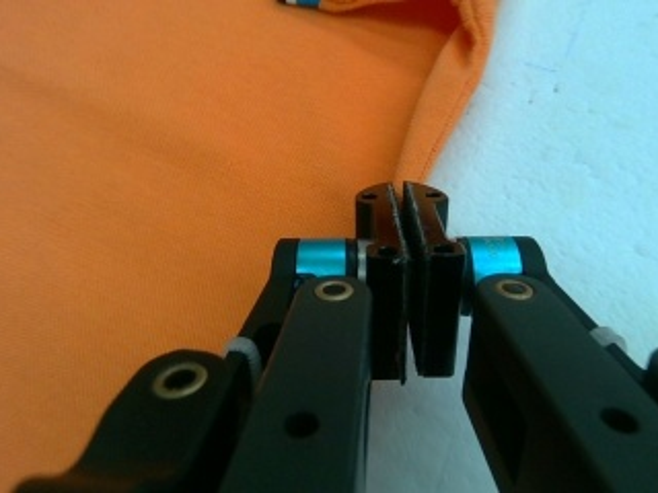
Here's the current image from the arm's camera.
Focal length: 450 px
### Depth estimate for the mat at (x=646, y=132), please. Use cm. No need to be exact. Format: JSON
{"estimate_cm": 13}

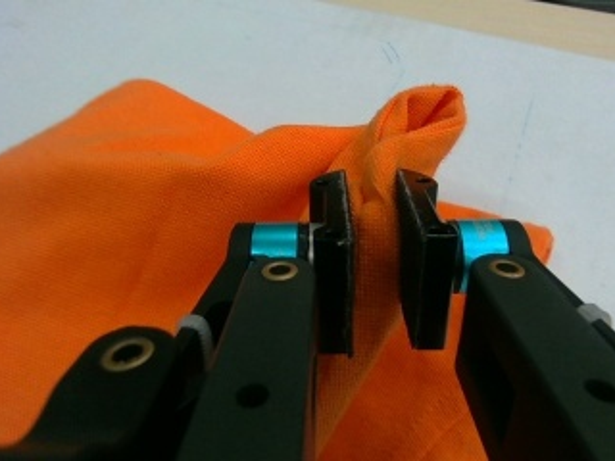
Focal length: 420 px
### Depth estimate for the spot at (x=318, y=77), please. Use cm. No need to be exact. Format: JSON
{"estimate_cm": 24}

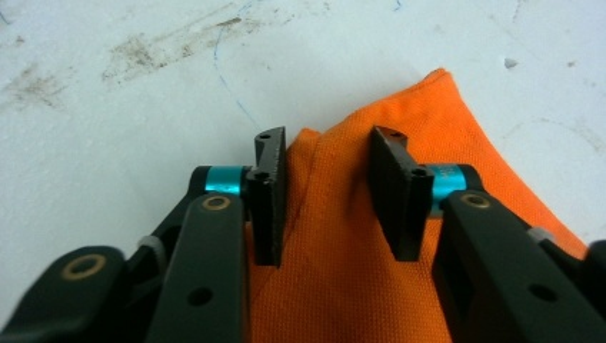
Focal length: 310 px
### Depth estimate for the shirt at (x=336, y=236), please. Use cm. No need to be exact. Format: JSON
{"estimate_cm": 10}

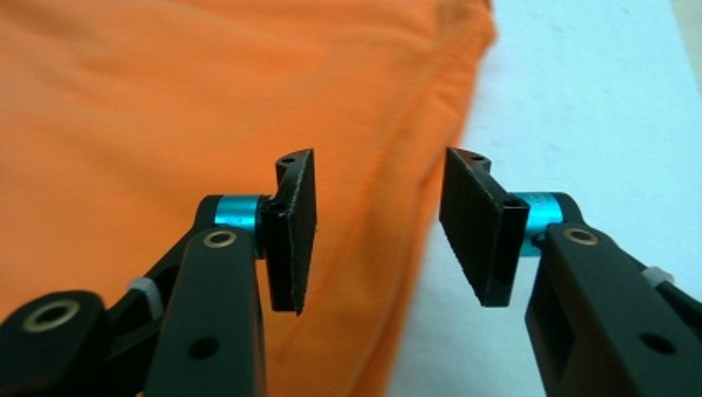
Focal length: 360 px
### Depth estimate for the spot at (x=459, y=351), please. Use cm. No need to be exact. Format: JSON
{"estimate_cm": 11}

